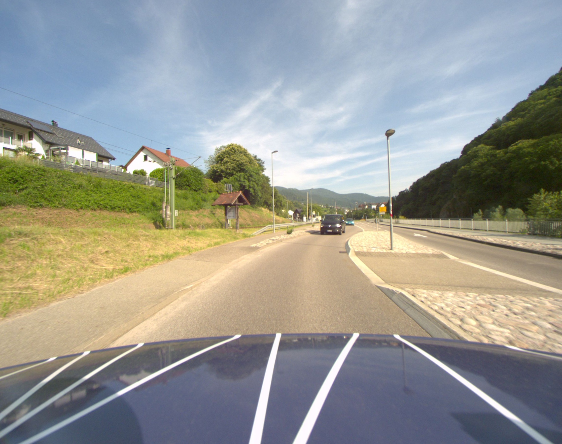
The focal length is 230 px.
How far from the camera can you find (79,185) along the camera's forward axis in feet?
73.1

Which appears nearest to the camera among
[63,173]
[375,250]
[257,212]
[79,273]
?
[79,273]

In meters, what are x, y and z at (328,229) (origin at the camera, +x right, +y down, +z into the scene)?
(4.47, 0.69, 21.67)

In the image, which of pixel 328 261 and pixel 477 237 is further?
pixel 477 237

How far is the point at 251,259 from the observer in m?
9.32

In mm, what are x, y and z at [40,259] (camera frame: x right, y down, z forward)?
(-5515, 853, 5227)

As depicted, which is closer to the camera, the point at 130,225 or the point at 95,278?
the point at 95,278

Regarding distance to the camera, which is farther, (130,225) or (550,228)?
(130,225)

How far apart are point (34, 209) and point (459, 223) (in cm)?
4019

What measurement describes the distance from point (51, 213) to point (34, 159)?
39.8 feet

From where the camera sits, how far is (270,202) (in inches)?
2710

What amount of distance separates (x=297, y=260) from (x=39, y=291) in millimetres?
6982

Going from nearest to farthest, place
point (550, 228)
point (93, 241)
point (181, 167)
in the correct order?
1. point (93, 241)
2. point (550, 228)
3. point (181, 167)

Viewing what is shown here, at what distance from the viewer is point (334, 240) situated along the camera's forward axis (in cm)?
1626

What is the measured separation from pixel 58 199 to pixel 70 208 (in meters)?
1.31

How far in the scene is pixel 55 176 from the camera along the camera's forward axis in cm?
2090

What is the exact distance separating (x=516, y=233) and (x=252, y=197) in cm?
4734

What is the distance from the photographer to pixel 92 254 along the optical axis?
6.42 metres

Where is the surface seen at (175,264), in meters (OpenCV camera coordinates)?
(-3.54, 1.43, 7.70)

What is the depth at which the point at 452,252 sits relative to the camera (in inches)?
441

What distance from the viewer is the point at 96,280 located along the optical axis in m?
5.19

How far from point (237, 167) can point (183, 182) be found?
63.9 feet

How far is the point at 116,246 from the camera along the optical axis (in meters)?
7.47
